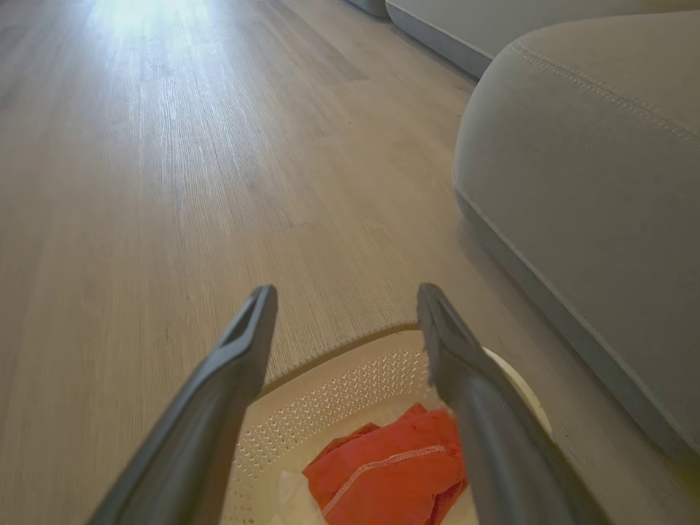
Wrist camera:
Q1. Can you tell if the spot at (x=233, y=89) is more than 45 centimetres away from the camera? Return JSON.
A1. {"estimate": true}

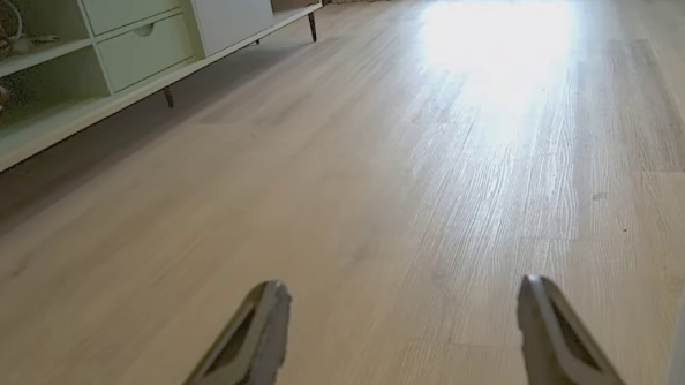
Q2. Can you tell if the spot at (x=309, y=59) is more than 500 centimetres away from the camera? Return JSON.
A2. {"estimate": false}

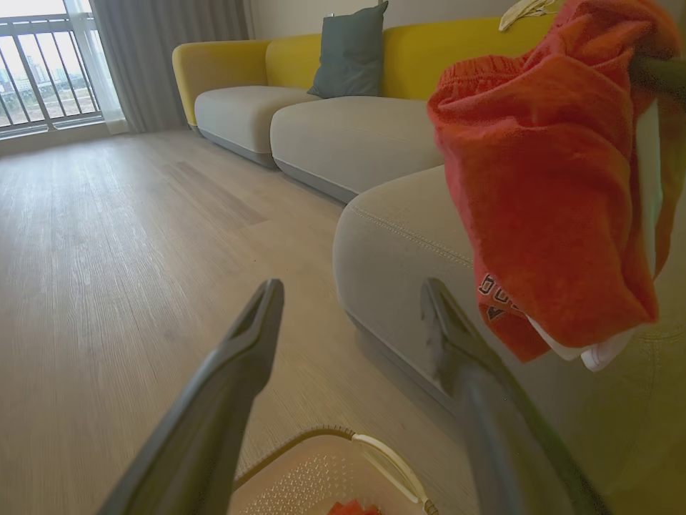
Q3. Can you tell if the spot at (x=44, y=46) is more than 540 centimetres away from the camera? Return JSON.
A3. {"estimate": false}

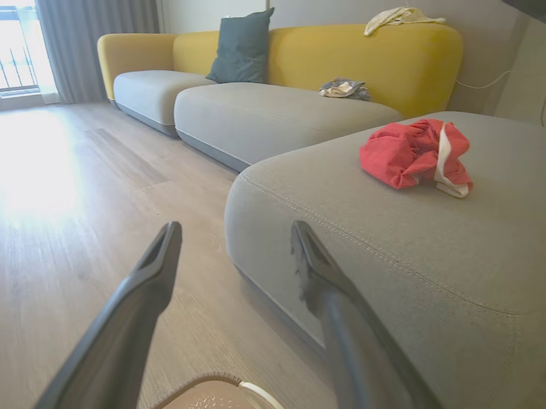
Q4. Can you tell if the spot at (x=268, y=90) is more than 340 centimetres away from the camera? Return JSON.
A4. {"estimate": false}

